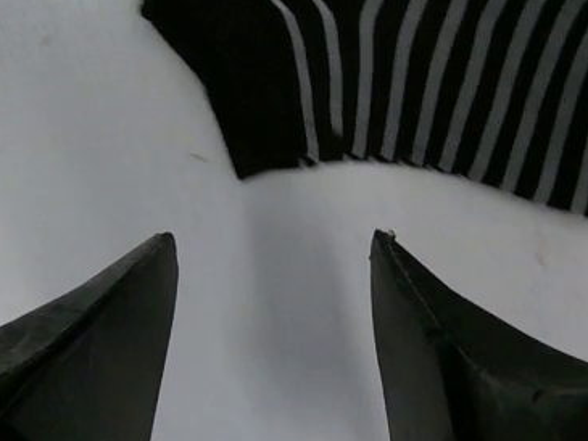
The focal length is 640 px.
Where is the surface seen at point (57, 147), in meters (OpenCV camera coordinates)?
(-0.077, -0.024, 0.205)

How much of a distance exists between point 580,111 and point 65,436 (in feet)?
0.609

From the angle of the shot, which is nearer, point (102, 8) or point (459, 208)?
point (102, 8)

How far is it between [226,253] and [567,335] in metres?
0.131

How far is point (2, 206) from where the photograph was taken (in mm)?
211

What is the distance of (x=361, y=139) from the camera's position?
0.208 meters

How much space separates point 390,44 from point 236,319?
0.358 ft

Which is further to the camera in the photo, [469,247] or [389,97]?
[469,247]

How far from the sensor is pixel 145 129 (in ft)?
0.671

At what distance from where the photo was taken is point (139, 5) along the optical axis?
0.192 metres

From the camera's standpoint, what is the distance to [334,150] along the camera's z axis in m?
0.209

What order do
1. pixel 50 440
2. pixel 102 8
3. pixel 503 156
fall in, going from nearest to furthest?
1. pixel 50 440
2. pixel 102 8
3. pixel 503 156

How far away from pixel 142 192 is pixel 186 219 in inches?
0.68

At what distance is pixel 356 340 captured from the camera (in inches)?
9.23

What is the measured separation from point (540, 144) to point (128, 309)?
155mm

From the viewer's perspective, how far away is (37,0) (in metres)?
0.190

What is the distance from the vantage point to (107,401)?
0.099 meters

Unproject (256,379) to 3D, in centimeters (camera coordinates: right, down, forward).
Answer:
(-1.4, 5.8, 23.7)

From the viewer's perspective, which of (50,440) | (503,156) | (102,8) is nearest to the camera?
(50,440)

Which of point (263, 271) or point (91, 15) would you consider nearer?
point (91, 15)

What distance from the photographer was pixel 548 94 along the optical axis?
20.4 cm

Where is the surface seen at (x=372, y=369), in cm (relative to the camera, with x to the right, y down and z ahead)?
(2.9, 5.5, 23.9)

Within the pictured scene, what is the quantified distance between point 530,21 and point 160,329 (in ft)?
0.484
